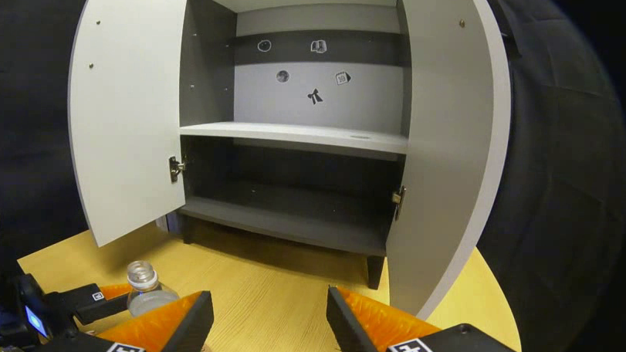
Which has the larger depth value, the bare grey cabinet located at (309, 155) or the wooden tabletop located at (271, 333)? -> I'd go with the bare grey cabinet.
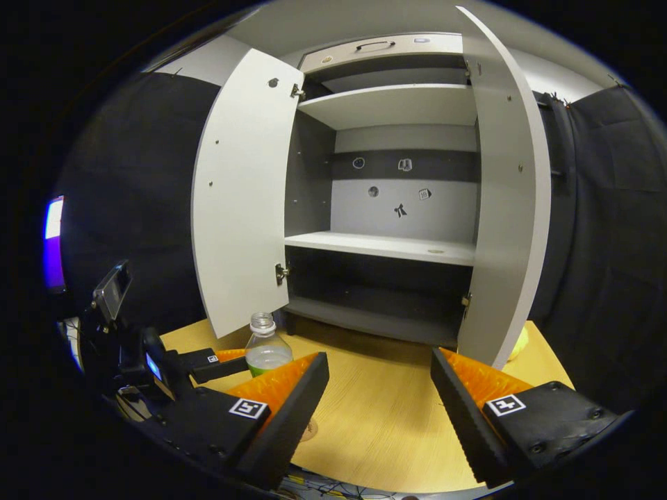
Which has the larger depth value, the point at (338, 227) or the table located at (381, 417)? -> I'd go with the point at (338, 227).
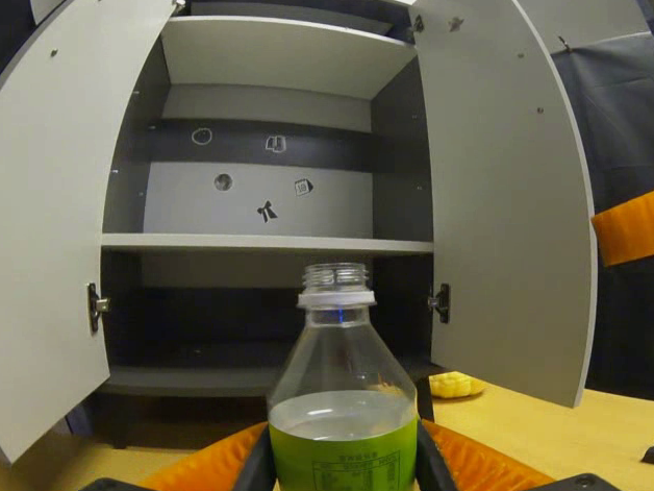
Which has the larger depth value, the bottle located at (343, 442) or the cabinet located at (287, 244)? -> I'd go with the cabinet.
